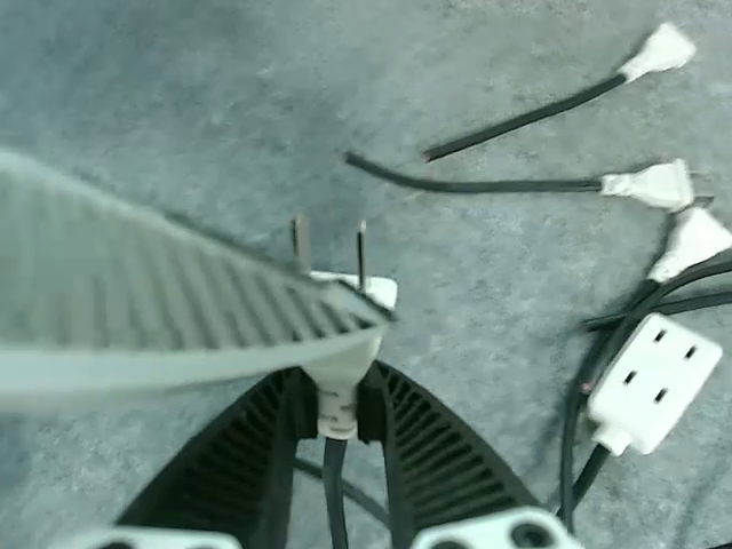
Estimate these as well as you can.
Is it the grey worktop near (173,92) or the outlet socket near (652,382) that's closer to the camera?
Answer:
The outlet socket
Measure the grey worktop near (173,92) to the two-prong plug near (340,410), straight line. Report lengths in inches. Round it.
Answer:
8 in
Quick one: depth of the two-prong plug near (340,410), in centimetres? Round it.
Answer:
12 cm
